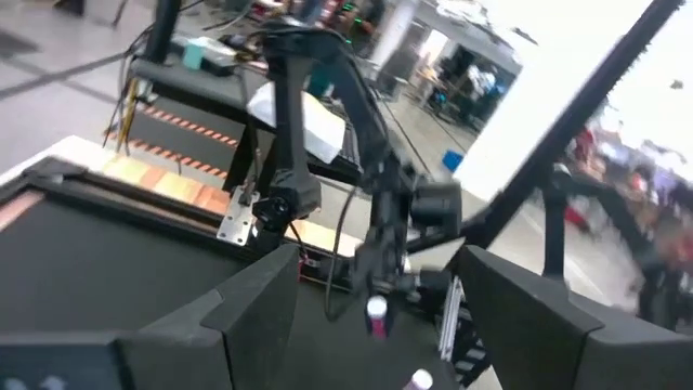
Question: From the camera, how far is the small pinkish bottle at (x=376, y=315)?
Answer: about 47.0 centimetres

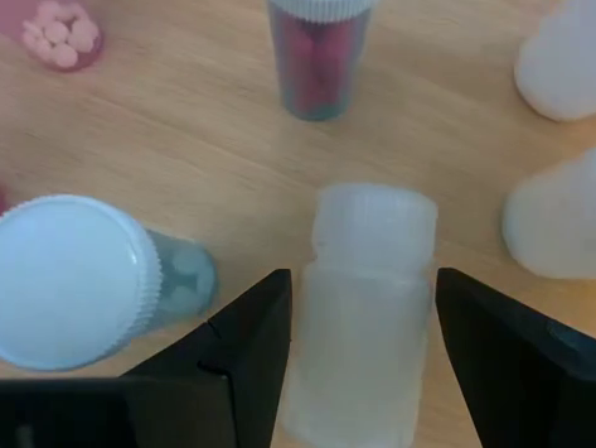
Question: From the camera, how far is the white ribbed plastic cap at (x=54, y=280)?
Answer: about 6.6 centimetres

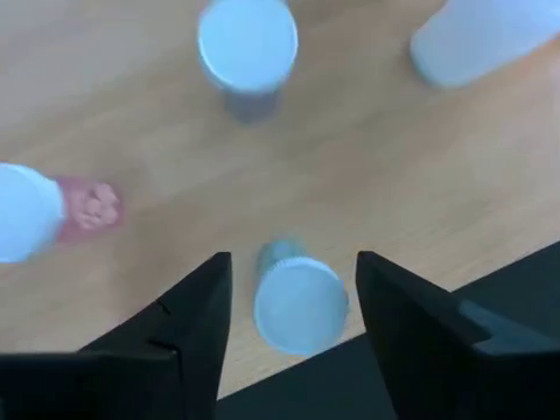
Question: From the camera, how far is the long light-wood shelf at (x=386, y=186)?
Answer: about 16.5 centimetres

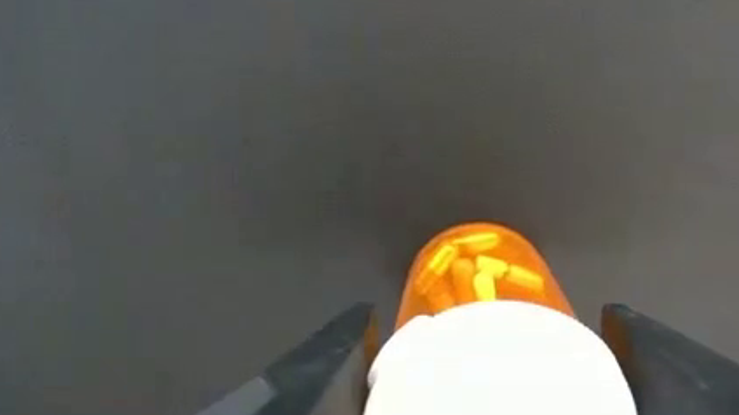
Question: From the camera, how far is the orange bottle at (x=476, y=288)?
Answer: about 10.7 centimetres

